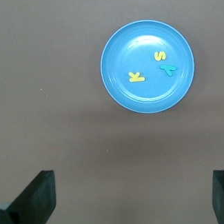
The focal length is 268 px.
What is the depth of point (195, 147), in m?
0.61
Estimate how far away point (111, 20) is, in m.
0.58
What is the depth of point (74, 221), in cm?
62.9
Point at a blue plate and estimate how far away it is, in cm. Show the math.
Location: (129, 93)
Opposite edges: (100, 62), (194, 70)
Size in pixels = √((194 − 100)² + (70 − 62)²) = 94 px
Real size ≈ 19.9 cm
Depth = focal length × real size ÷ size in pixels = 268 × 19.9 ÷ 94 = 56.7 cm
